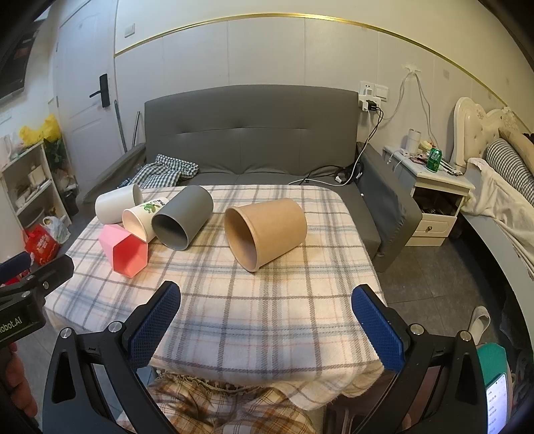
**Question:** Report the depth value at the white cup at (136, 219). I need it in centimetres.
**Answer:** 28.9cm

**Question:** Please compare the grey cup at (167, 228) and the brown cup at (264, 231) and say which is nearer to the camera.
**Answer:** the brown cup

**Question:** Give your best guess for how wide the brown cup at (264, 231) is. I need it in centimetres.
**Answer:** 7.5cm

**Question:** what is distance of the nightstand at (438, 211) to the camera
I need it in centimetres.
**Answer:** 93.1cm

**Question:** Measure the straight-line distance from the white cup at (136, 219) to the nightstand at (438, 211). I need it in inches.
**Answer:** 55.6in

